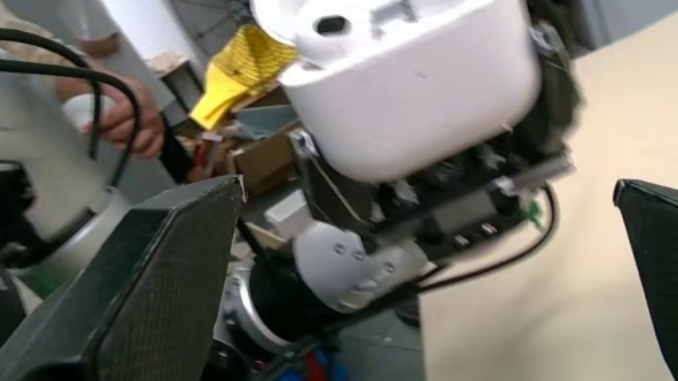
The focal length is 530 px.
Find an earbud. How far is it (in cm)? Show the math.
Position in the image: (334, 26)
Edge pixels: (296, 45), (363, 9)
Apparent size = sqrt((363 - 296)^2 + (45 - 9)^2) = 76 px
Physical size ≈ 1.6 cm
Distance = focal length * physical size / apparent size = 530 * 1.6 / 76 = 11.2 cm
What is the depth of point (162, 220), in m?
0.072
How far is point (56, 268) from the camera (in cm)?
27.3
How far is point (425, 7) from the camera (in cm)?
10.4
